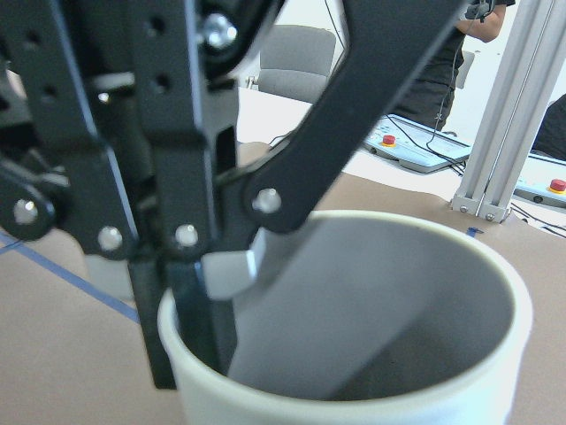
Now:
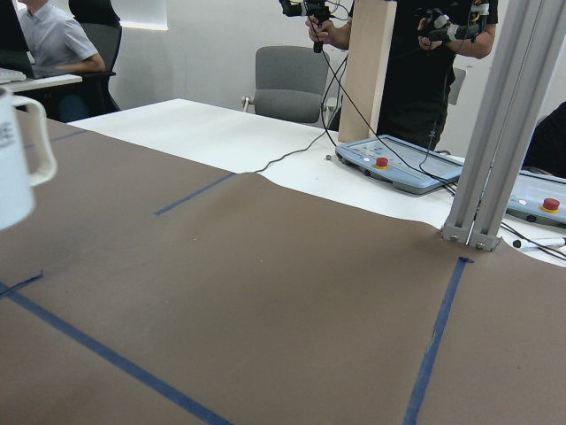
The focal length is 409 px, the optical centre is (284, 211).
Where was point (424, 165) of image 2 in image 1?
[431, 144]
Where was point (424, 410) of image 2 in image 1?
hidden
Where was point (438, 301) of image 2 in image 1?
hidden
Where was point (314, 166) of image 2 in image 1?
hidden
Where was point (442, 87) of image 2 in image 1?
[450, 69]
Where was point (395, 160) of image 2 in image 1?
[402, 139]
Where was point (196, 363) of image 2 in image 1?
hidden
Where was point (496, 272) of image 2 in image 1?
[506, 242]
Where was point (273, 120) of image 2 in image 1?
[279, 98]
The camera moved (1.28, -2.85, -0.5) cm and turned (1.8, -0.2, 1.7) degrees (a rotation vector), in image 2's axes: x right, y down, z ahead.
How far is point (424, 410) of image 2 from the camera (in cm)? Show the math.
In image 1: hidden, so can't triangulate
Estimated depth ~ 32.7 cm
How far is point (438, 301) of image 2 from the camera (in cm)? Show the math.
In image 1: hidden, so can't triangulate
Estimated depth ~ 44.9 cm
